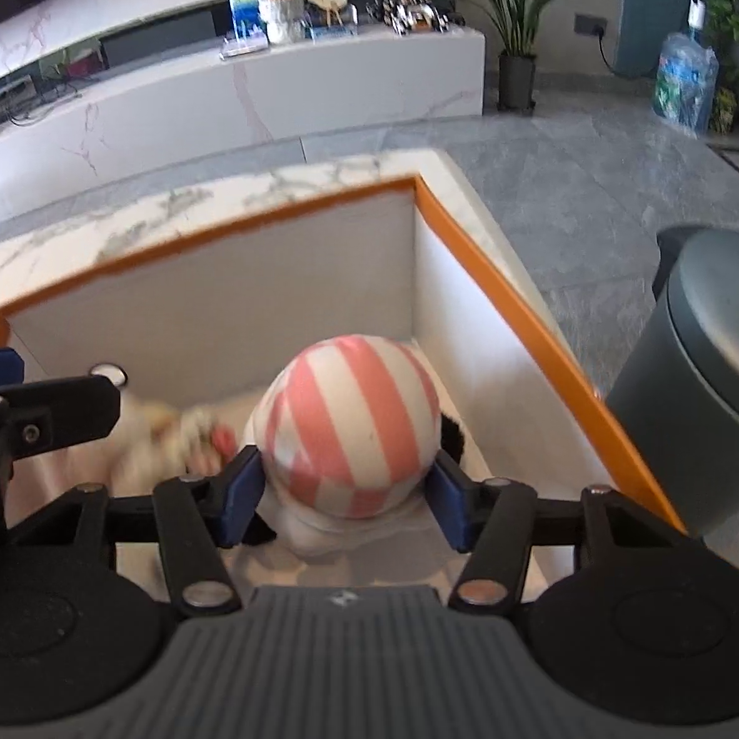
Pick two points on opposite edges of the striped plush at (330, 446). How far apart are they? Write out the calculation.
Actual span ~ 4.7 cm
Edges: (263, 463), (441, 419)
Apparent span = sqrt((441 - 263)**2 + (463 - 419)**2) = 183 px
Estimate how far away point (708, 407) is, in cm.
30.3
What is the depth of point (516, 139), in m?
1.297
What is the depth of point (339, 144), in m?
1.331
